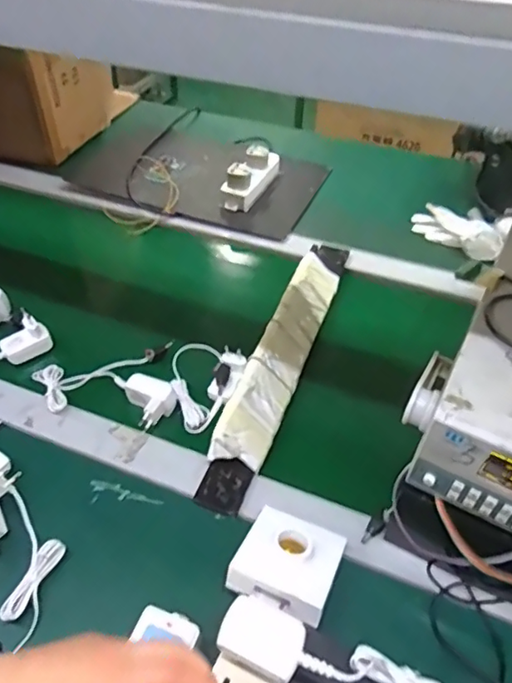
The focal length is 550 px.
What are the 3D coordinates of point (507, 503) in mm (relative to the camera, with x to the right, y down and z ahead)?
(193, 124, 420)

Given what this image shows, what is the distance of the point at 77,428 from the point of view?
2.082 feet

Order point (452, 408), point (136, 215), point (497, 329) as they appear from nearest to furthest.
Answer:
point (452, 408), point (497, 329), point (136, 215)

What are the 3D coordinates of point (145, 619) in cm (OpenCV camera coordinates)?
(-9.5, 23.8, 46.8)

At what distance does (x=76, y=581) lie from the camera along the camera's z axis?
52.3 cm

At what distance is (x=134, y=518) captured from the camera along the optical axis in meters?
0.568

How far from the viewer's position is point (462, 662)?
0.471 metres

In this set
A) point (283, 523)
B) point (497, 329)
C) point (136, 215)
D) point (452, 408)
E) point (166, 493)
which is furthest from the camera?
point (136, 215)

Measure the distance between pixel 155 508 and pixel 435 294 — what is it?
1.714ft

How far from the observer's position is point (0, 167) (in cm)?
106.7

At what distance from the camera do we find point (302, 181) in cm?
104.2

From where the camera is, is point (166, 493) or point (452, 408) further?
point (166, 493)

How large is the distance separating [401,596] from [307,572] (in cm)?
10.7

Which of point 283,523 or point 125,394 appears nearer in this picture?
point 283,523

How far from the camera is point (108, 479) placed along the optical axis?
591 mm

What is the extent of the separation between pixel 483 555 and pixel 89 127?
3.371 ft

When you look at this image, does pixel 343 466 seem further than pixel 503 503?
Yes

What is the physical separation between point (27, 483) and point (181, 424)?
185mm

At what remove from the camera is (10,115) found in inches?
39.78

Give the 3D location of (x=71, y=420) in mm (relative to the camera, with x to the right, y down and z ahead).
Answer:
(-216, 93, 640)

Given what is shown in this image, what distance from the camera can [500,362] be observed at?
443 millimetres

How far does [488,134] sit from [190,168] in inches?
21.04

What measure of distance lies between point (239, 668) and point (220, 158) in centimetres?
91.9
